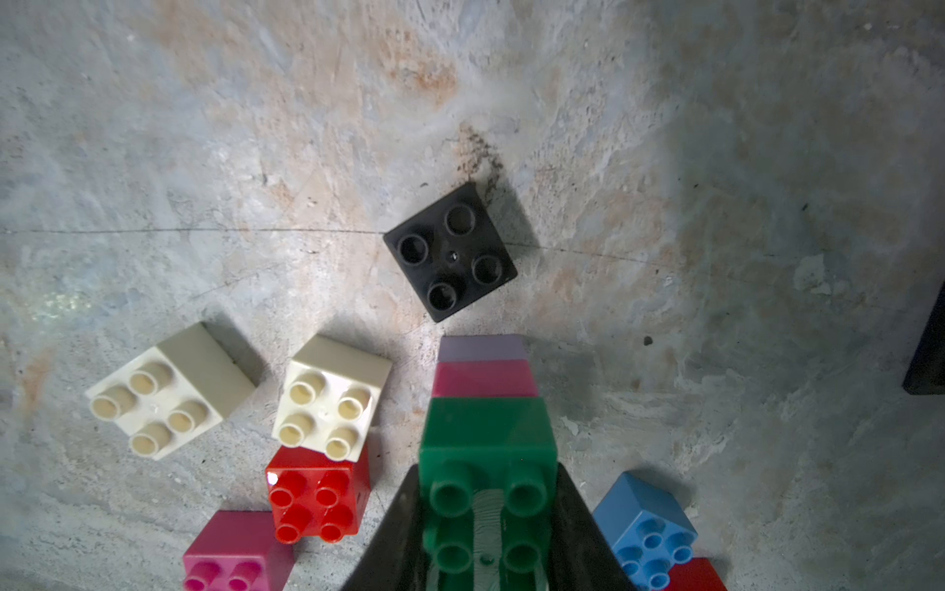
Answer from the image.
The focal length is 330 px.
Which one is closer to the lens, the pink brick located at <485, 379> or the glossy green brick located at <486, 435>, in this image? The glossy green brick, I think.
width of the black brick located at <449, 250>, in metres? It's about 0.031 metres across.
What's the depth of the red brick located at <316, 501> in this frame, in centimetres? I'd estimate 12.1 centimetres.
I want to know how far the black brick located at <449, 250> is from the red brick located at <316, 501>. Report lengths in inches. It's about 3.9 inches.
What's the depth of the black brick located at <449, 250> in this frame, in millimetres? 101 millimetres, roughly.
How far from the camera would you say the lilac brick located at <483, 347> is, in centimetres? 12.0 centimetres or so.
